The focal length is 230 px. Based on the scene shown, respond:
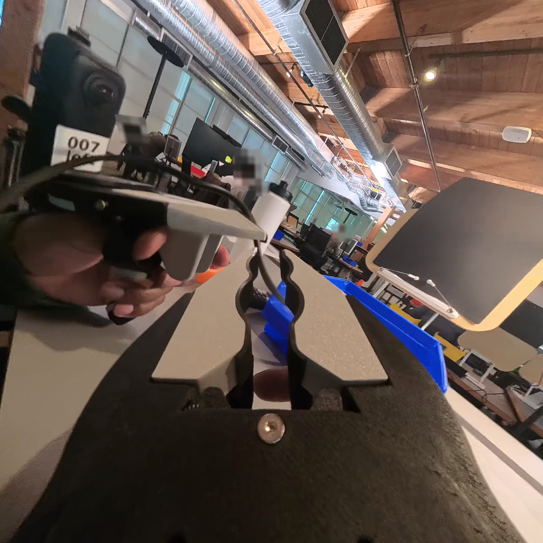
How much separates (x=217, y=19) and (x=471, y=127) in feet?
13.380

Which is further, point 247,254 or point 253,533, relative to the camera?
point 247,254

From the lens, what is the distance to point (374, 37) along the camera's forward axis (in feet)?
8.193

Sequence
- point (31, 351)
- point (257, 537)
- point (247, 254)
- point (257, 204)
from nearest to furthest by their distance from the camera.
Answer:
point (257, 537) → point (247, 254) → point (31, 351) → point (257, 204)

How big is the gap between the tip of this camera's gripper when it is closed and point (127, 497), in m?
0.127

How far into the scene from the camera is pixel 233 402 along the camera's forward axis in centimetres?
19.8

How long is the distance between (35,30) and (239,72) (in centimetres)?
349.1

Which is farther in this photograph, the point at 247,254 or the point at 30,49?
the point at 30,49

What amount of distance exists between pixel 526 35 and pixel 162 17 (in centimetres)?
490.6

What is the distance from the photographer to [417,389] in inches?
2.45

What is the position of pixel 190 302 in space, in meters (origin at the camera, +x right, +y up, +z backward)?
(-0.032, -0.012, -0.091)

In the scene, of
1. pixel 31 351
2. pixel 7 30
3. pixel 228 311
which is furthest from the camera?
pixel 7 30

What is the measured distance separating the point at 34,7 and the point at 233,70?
12.202ft

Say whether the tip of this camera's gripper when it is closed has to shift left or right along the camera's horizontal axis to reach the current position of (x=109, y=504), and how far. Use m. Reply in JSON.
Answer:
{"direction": "left", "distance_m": 0.028}

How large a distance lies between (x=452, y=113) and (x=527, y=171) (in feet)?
5.023

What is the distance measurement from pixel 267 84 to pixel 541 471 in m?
5.752

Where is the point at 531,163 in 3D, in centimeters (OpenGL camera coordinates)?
(378.1, 157.9, -331.6)

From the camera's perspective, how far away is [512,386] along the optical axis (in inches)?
65.78

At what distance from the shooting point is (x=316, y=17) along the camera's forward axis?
2143 millimetres

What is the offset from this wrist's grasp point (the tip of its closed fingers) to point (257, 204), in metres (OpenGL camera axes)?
(-0.031, 0.136, -0.356)

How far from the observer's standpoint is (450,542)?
0.122ft

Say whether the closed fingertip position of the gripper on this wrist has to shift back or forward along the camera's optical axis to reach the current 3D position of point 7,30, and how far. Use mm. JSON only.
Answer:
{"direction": "forward", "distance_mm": 1539}

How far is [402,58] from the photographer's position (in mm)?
2972

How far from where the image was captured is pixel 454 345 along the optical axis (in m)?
1.925

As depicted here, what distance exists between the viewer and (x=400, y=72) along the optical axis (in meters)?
3.207

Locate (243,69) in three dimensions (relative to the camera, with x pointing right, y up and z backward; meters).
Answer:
(-0.516, 3.749, -4.221)

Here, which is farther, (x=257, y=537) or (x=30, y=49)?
(x=30, y=49)
